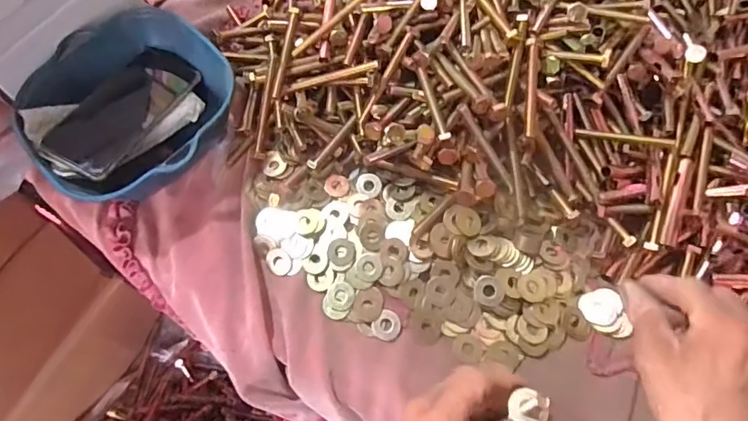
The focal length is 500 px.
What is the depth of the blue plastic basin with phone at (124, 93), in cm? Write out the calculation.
Edges: (46, 178), (202, 34)
True size across the line of sight ≈ 21.5 cm
Apparent size = sqrt((202 - 46)^2 + (178 - 34)^2) = 212 px
Distance = focal length * true size / apparent size = 500 * 21.5 / 212 = 50.7 cm
